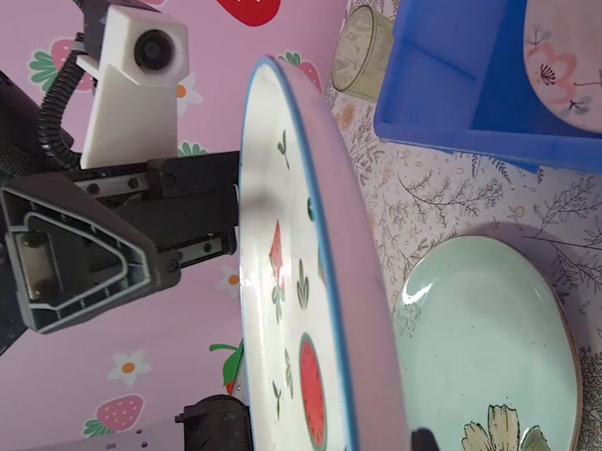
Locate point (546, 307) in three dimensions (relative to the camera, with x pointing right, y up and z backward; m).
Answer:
(0.170, -0.054, -0.262)

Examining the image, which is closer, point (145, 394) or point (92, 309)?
point (92, 309)

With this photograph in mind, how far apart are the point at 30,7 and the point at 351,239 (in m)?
0.714

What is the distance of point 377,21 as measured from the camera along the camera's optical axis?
0.387 meters

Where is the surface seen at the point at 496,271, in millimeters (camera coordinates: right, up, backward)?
(154, -34, -306)

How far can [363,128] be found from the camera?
0.566 meters

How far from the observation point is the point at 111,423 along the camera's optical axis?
2.637ft

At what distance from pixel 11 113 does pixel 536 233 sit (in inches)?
13.50

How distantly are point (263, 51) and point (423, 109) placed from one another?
18.33 inches

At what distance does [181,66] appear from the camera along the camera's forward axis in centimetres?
25.1

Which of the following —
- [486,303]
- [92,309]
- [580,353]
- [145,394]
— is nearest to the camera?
[92,309]

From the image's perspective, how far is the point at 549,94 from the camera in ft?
0.850

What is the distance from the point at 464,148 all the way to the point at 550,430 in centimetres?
18.0

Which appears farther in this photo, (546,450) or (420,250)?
(420,250)

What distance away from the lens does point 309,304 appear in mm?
157

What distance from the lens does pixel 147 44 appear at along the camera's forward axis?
238 millimetres

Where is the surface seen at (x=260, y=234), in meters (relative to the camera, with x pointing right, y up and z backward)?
(-0.018, -0.004, -0.221)

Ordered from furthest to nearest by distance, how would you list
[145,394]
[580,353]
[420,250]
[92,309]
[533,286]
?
[145,394] > [420,250] > [533,286] > [580,353] > [92,309]

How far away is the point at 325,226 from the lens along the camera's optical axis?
0.245 ft

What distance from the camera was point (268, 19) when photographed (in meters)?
0.721

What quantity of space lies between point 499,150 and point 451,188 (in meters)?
0.177
